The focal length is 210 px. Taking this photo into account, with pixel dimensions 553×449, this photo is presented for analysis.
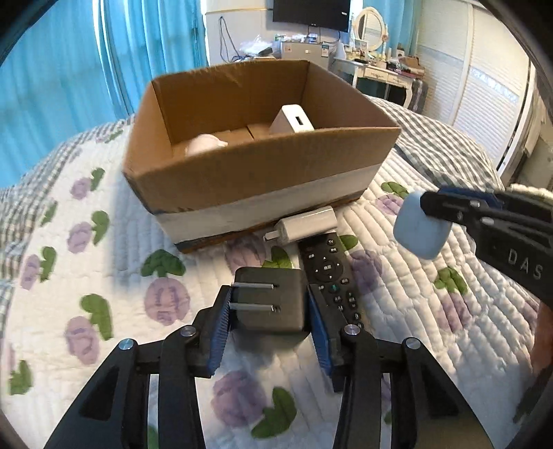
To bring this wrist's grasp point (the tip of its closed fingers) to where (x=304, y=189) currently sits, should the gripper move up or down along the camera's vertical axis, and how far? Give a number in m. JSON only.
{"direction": "up", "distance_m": 0.072}

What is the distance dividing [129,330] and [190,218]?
0.383 feet

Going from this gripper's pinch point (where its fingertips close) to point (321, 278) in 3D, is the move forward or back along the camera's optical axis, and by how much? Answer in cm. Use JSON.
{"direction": "forward", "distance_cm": 5.4}

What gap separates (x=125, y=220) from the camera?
8.00 inches

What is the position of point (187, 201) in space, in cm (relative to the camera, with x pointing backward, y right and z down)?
(-12.8, -5.1, -2.2)

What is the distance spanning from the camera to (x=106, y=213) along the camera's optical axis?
20.2cm

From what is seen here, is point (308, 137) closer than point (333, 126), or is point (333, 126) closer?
point (308, 137)

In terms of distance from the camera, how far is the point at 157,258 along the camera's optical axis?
0.188 meters

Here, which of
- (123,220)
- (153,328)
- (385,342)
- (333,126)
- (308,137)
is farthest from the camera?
(333,126)

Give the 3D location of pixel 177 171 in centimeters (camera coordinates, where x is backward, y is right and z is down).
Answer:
(-10.5, -5.0, -3.6)

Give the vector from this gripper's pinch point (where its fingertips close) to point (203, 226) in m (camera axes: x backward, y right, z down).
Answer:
(-0.028, -0.049, -0.042)

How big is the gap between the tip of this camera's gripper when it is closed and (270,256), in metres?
0.075

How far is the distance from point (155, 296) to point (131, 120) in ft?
1.242

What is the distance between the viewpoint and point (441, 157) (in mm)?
254

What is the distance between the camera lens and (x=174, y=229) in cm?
15.0

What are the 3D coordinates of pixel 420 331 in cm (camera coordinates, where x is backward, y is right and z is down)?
(-14.4, 14.0, 8.7)

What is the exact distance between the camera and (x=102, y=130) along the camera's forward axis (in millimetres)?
308

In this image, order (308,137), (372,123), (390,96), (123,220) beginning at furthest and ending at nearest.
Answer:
(390,96) > (123,220) > (372,123) > (308,137)

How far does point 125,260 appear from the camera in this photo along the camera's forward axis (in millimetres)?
181

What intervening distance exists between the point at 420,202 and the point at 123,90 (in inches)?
88.96

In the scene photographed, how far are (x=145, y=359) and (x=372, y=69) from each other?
2035 millimetres

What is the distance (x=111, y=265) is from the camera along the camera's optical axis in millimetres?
173

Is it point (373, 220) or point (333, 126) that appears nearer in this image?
point (373, 220)

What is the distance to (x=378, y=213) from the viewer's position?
0.216 metres

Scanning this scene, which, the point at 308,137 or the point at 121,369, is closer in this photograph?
the point at 121,369

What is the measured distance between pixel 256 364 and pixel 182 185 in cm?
14.2

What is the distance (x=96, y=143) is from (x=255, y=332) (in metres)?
0.425
